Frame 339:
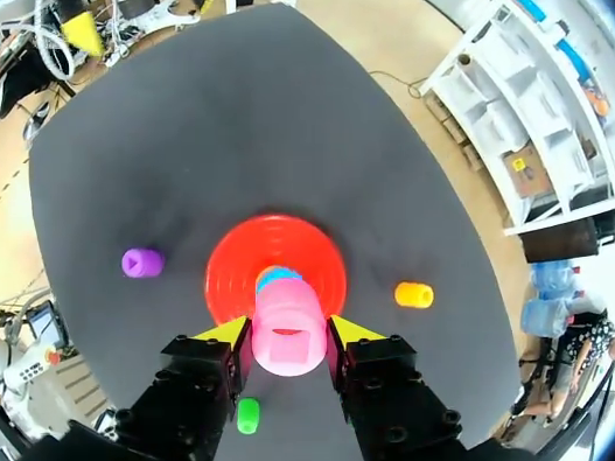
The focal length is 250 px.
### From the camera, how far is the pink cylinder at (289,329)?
about 0.100 metres

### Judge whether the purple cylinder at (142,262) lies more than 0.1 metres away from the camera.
yes

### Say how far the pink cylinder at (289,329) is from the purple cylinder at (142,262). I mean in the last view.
about 0.216 metres

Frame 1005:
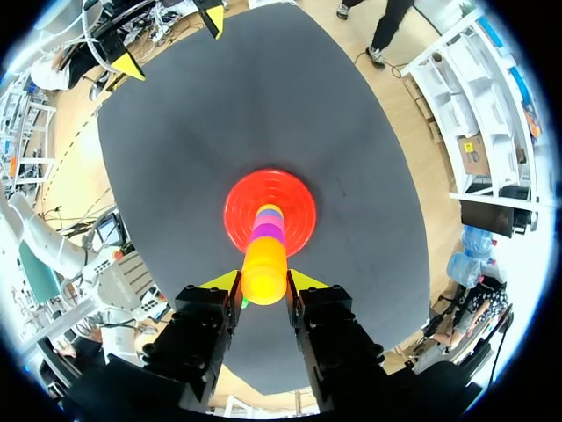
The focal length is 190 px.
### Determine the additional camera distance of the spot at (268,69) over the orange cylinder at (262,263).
about 0.202 metres

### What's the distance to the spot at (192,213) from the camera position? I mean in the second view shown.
about 0.356 metres

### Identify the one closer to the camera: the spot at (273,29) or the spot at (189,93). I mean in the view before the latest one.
the spot at (189,93)

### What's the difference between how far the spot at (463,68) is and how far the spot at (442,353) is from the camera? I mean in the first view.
about 0.606 metres

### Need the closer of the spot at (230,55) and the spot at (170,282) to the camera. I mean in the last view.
the spot at (230,55)

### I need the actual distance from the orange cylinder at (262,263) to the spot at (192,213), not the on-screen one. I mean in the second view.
about 0.285 metres

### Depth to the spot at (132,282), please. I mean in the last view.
about 0.471 metres

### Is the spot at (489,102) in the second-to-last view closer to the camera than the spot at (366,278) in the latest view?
no

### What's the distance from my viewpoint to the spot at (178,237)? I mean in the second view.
about 0.363 metres

